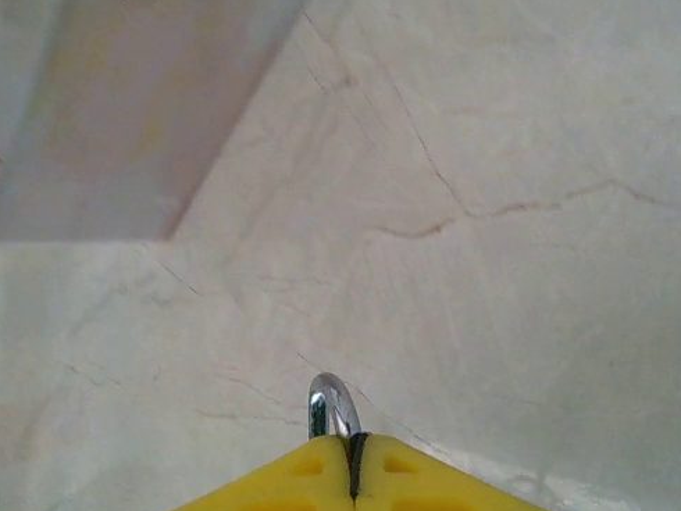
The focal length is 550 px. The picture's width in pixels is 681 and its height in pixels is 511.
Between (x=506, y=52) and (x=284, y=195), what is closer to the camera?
(x=506, y=52)

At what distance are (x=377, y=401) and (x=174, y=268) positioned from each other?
0.114 meters

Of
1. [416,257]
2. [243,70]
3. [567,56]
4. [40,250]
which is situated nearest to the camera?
[567,56]

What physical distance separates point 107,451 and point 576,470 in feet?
0.798

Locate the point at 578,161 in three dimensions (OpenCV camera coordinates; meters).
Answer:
(0.054, -0.021, 0.123)

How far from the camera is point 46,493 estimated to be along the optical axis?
1.125 ft

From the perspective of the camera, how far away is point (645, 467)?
0.116 m

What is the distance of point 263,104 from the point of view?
0.631 ft

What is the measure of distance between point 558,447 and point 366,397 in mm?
59

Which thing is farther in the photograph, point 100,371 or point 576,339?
point 100,371

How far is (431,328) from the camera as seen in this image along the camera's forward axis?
0.151 meters

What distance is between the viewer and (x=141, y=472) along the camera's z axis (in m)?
0.262

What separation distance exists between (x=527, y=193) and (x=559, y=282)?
0.023 m

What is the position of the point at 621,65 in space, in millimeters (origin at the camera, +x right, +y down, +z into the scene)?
(61, -41, 117)

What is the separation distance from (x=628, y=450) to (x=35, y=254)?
333 mm

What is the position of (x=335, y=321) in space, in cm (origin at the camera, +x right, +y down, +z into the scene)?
(-0.2, 2.1, 17.4)

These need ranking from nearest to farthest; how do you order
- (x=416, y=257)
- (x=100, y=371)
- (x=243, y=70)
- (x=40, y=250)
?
(x=416, y=257)
(x=243, y=70)
(x=100, y=371)
(x=40, y=250)

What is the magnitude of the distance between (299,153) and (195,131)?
4.2 cm

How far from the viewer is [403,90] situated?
0.503ft

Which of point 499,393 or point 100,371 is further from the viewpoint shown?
point 100,371

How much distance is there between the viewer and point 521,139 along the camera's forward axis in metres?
0.132

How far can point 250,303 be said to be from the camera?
0.201 meters

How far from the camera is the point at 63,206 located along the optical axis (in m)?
0.189
